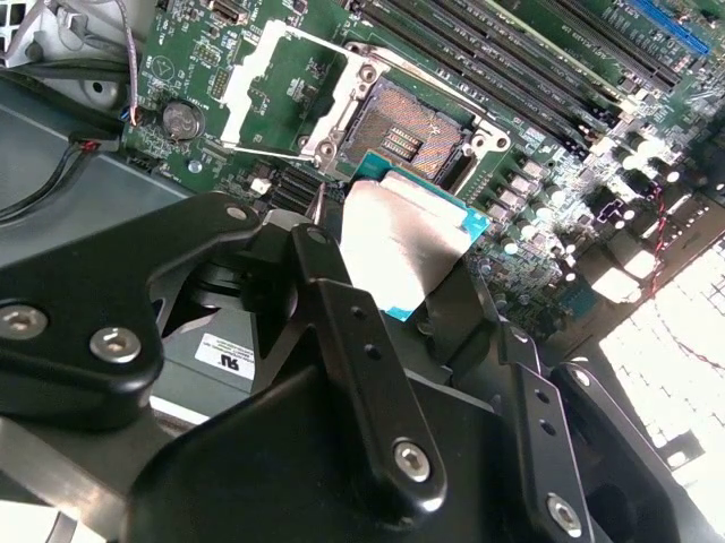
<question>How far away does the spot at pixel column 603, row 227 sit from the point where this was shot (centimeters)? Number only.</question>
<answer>27.3</answer>
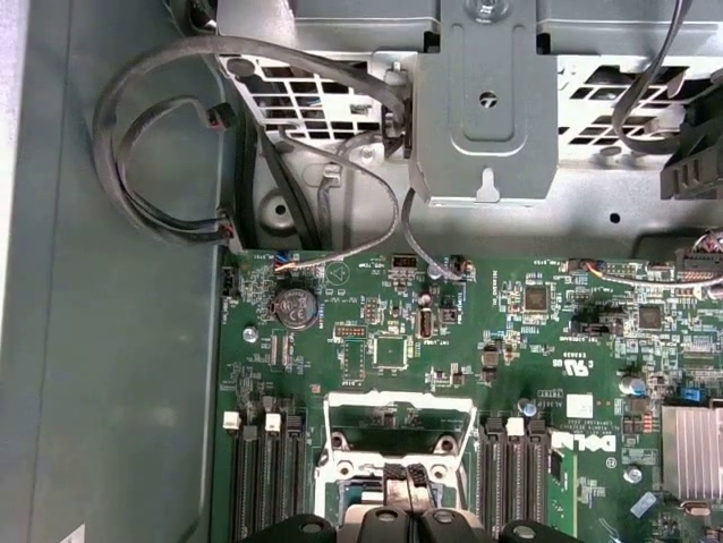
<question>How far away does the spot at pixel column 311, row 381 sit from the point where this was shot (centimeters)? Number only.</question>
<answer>22.9</answer>
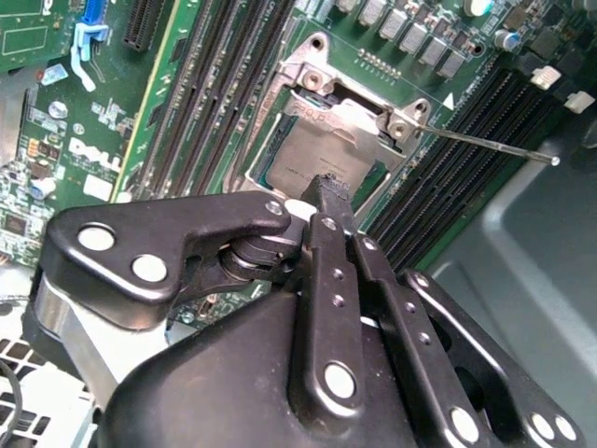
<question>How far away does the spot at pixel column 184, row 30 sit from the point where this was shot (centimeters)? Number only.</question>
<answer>14.2</answer>
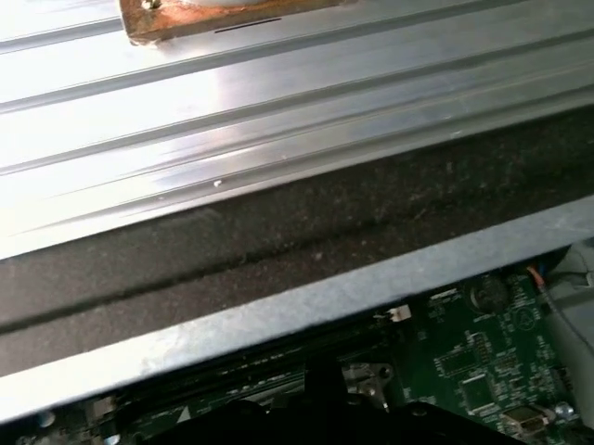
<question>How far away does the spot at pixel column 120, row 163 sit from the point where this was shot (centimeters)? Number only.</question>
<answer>21.7</answer>
